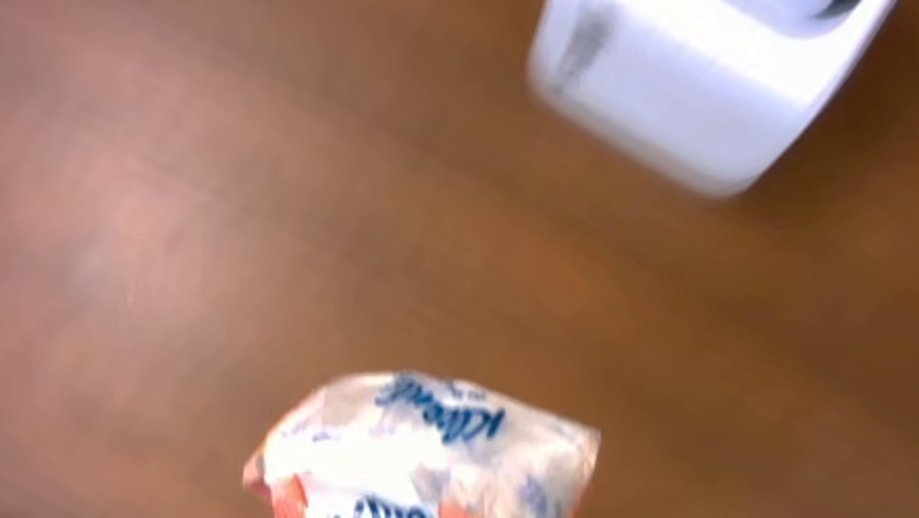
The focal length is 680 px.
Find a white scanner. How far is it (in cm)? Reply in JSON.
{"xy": [705, 36], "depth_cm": 19.6}
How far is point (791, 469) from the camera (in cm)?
23.4
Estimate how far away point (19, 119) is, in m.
0.235
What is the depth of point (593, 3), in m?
0.203
